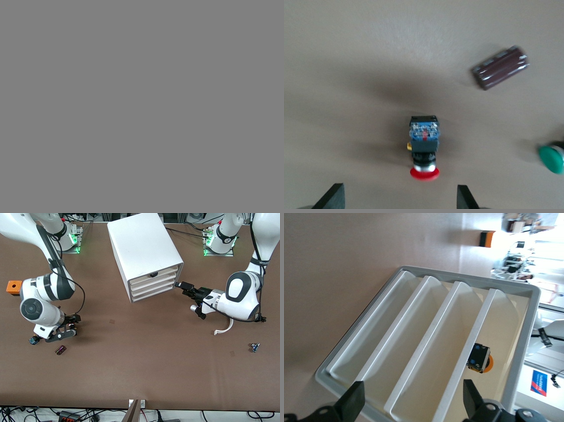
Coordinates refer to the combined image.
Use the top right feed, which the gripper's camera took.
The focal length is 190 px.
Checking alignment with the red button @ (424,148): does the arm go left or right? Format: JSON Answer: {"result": "right"}
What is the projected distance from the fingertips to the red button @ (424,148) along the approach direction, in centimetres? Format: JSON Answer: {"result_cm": 7.0}
